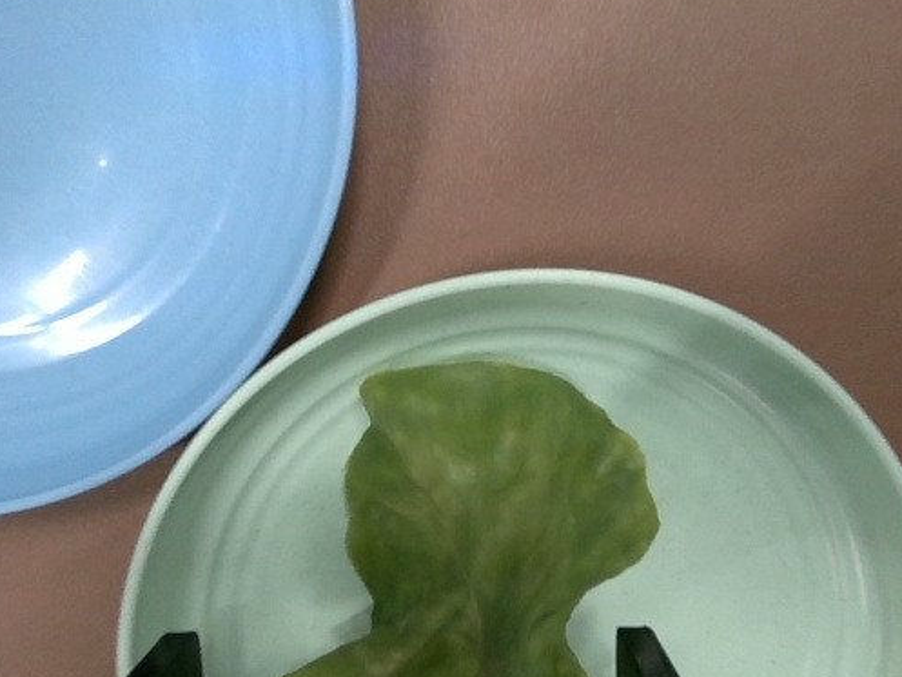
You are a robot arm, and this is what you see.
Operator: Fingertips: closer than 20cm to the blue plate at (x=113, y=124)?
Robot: Yes.
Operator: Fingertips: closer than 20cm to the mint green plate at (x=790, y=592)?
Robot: Yes.
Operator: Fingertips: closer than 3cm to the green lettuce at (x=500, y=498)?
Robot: No.
